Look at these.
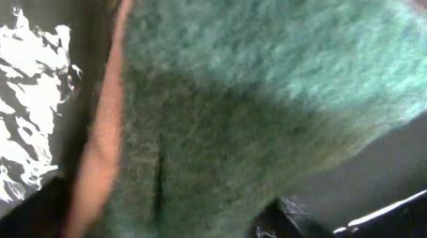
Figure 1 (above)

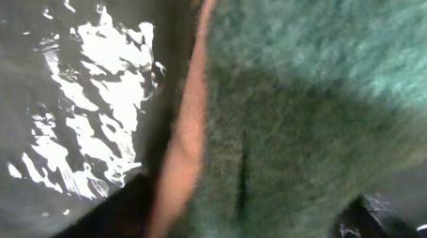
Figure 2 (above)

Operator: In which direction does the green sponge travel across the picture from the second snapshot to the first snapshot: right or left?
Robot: left
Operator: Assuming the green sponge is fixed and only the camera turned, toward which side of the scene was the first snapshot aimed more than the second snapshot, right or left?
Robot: right
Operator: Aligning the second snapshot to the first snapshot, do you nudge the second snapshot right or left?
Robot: left
